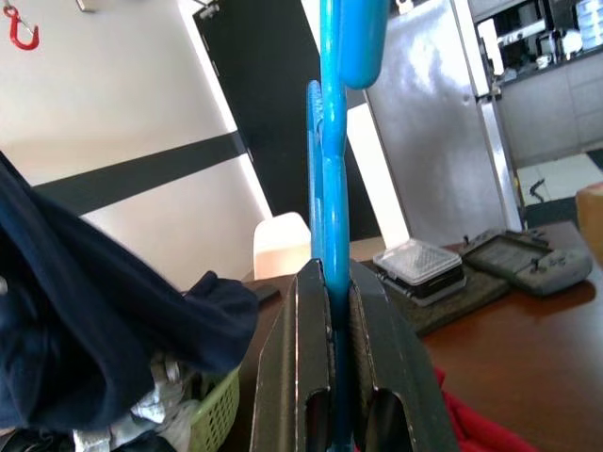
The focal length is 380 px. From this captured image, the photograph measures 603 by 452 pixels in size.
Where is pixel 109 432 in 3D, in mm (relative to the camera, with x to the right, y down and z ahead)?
(-165, 179, 319)

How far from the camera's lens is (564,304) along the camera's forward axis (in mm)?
430

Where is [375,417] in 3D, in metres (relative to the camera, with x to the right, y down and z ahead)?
(0.012, 0.034, 0.065)

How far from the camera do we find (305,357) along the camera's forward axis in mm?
69

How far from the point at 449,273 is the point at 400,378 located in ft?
1.590

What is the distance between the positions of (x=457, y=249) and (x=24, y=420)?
1.918 feet

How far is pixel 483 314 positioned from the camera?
1.549ft

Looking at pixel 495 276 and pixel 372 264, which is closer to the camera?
pixel 495 276

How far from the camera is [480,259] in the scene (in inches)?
21.88

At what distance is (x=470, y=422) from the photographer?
28.6cm

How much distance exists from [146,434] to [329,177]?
35.6 centimetres

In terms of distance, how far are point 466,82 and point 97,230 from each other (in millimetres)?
1523

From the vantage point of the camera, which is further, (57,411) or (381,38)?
(57,411)

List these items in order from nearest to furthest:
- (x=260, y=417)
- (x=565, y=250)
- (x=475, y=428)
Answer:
(x=260, y=417)
(x=475, y=428)
(x=565, y=250)

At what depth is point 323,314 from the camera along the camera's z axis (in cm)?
7.8

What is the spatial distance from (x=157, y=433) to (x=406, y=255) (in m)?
0.414

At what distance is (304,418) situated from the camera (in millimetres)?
60

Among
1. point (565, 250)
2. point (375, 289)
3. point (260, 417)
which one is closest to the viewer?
point (260, 417)

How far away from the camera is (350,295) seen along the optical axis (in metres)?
0.087

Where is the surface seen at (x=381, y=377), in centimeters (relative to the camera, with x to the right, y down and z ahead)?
(1.3, 2.7, 6.5)

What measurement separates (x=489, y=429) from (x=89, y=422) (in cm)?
30.0

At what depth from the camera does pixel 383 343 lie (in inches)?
2.81

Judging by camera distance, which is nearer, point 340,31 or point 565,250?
point 340,31
